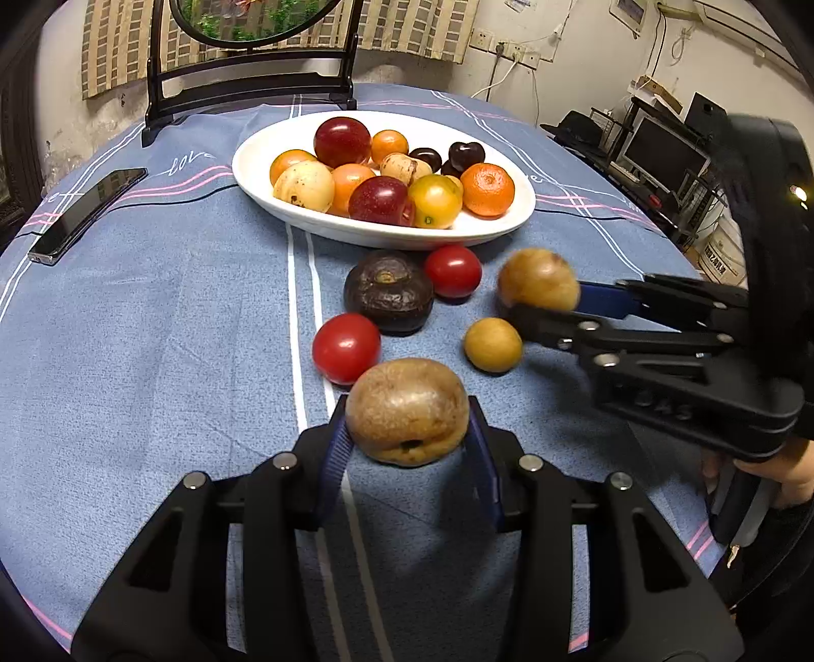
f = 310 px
> Estimate how far from the lens the round brown fruit near (408,408) is.
0.089 m.
> Which is nearer in depth, the dark fruit near (431,153) or the white plate?
The white plate.
> the round brown fruit near (408,408) how wide
0.040 m.
